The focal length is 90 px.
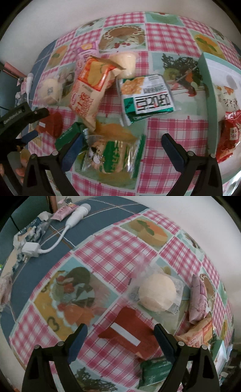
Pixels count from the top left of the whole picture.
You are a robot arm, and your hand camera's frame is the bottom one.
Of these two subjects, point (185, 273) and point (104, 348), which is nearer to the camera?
point (104, 348)

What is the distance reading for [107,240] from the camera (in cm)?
15.6

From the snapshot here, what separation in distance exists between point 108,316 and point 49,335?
10.6 centimetres

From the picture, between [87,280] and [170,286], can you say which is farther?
[87,280]

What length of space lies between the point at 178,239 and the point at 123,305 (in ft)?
0.822

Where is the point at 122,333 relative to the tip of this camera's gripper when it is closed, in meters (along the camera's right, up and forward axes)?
(0.004, -0.005, -0.026)

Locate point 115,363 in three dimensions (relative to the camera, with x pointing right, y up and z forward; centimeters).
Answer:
(-0.6, -9.8, 11.8)

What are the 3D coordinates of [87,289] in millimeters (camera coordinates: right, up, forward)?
(-50, 15, 133)

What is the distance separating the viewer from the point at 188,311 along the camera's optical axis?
0.154m

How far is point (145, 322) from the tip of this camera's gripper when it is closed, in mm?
40

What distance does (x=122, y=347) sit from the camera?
0.407ft

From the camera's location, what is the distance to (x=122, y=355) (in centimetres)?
12.2

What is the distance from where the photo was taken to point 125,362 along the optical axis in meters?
0.120

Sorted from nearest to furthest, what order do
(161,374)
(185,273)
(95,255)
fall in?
(161,374), (95,255), (185,273)

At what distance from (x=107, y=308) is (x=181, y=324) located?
14.2 centimetres

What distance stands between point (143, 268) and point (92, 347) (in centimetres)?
15.3

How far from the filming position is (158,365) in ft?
0.342

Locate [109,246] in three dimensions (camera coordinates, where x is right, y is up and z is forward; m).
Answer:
(-0.021, 0.100, 0.153)

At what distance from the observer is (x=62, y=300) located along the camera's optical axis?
124mm

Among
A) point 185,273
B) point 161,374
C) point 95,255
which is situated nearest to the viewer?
point 161,374

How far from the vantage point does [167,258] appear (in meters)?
0.169

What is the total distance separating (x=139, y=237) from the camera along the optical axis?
0.169m

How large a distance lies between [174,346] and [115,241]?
0.190 m

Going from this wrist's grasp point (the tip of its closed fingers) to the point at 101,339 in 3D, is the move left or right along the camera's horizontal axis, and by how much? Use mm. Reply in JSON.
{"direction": "left", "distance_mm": 26}

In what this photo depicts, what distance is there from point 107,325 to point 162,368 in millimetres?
112

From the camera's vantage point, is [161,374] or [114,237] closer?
[161,374]

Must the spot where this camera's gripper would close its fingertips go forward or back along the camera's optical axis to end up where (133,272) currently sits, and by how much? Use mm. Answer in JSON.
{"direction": "forward", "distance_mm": 19}
